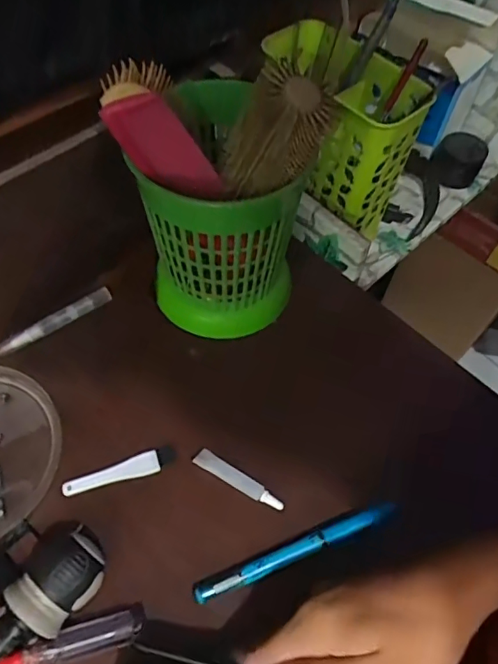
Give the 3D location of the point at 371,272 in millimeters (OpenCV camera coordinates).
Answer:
(121, -59, 506)

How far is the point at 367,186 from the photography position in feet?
1.413

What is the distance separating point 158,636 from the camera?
0.999 feet

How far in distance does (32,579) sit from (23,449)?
10.1 cm

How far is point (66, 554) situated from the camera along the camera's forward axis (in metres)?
0.295

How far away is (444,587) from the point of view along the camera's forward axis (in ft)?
0.839

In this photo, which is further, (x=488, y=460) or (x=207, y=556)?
(x=488, y=460)

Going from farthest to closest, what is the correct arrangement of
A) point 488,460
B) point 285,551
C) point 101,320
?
point 101,320, point 488,460, point 285,551

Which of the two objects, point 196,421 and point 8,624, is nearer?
point 8,624

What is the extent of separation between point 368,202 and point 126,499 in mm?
315

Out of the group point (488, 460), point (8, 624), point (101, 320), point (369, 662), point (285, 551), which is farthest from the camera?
point (101, 320)

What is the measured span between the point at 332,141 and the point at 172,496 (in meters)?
0.302

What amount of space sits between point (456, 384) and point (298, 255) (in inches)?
7.12

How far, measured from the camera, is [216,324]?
41.5 centimetres

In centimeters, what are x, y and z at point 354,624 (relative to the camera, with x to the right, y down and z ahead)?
(5.2, 14.3, 25.0)

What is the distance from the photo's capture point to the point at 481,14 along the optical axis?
0.484 m

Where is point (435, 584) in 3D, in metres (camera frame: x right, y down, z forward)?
(0.094, 0.127, 0.256)

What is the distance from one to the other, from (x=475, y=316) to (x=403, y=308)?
0.573ft

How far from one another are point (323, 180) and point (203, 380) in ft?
0.674

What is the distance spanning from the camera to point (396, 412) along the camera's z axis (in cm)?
40.0

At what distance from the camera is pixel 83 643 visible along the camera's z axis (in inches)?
11.50

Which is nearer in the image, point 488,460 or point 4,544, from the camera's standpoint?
point 4,544

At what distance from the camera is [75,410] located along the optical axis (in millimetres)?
377
